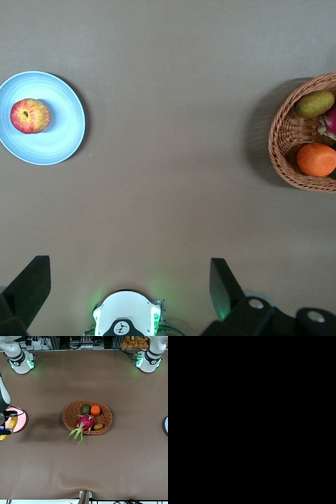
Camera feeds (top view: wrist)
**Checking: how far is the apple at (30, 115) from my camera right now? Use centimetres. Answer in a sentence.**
The z-distance from the camera to the apple at (30, 115) is 51.6 cm.

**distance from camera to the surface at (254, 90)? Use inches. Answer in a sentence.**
The camera is separated from the surface at (254, 90) by 23.5 in.

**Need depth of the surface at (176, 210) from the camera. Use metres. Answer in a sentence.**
The surface at (176, 210) appears at a camera distance of 0.672 m.

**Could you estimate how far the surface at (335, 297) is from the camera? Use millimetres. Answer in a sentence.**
The distance between the lens and the surface at (335, 297) is 787 mm.

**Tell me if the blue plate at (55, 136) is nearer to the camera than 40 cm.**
No.

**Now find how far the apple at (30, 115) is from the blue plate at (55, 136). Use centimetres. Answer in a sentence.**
The vector from the blue plate at (55, 136) to the apple at (30, 115) has a length of 8.1 cm.

